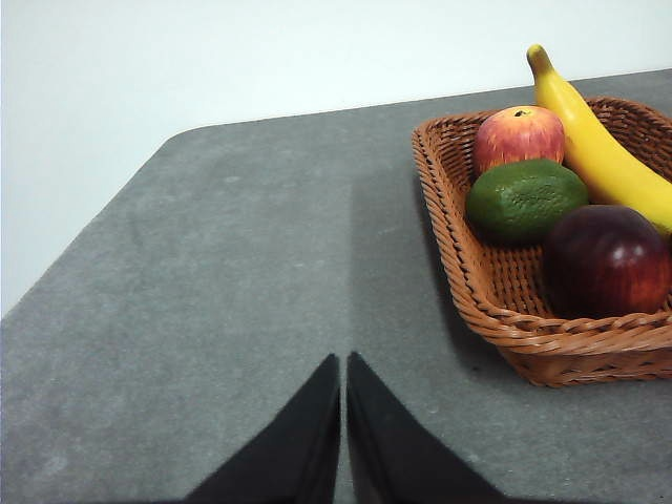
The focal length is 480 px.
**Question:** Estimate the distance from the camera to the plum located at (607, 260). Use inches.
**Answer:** 9.3 in

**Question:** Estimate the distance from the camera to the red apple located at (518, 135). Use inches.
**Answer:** 13.9 in

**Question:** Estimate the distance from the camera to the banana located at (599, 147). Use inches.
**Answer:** 14.0 in

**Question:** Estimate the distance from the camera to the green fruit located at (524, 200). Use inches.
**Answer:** 12.2 in

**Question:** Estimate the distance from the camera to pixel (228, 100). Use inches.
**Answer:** 27.5 in

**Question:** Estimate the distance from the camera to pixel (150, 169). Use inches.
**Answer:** 24.0 in

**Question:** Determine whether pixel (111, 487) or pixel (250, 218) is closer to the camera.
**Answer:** Pixel (111, 487)

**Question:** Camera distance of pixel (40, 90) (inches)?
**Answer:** 27.1 in

